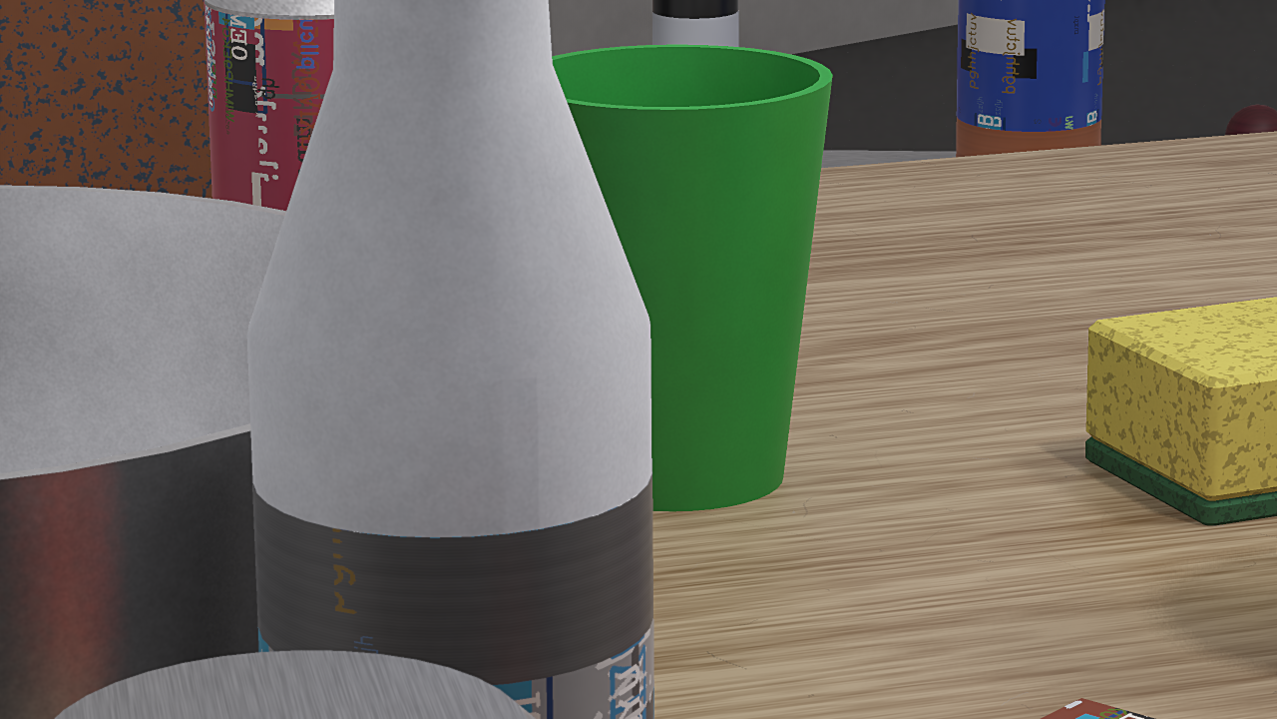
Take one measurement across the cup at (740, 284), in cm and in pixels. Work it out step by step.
Real size ≈ 11.2 cm
Opposite edges: (687, 45), (783, 476)
Size in pixels = √((783 − 687)² + (476 − 45)²) = 442 px
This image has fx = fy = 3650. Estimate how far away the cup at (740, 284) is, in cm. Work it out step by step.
Depth = focal length × real size / size in pixels = 3650 × 11.2 / 442 = 92.5 cm
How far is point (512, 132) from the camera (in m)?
0.520
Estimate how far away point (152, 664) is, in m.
0.569
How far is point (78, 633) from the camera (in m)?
0.560
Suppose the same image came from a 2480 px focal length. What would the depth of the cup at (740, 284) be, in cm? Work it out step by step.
Depth = focal length × real size / size in pixels = 2480 × 11.2 / 442 = 62.8 cm
